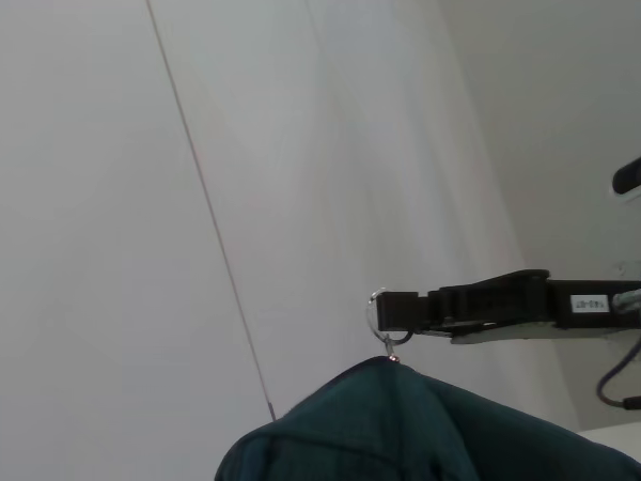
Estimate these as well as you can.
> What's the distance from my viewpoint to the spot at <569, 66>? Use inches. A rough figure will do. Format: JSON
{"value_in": 58}
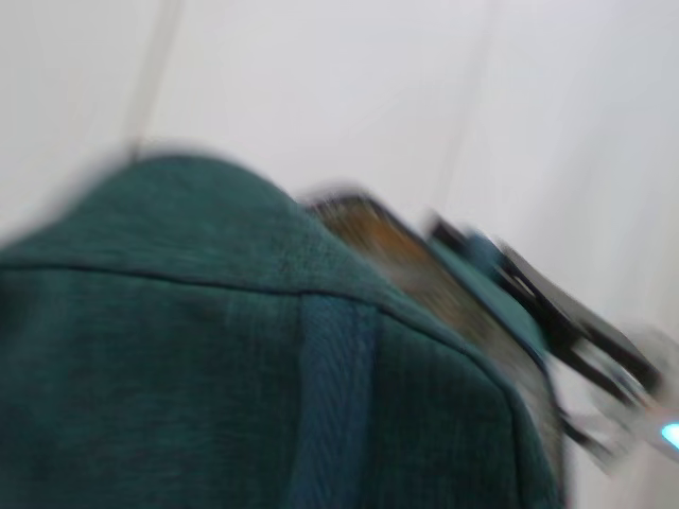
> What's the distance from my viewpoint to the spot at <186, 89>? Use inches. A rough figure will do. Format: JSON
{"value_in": 18}
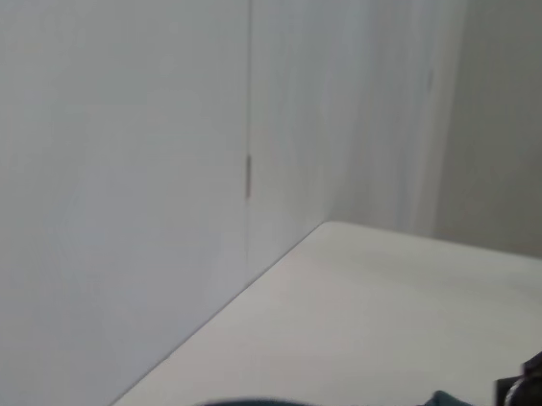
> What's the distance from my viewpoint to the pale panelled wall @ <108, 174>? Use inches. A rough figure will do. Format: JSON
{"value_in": 15}
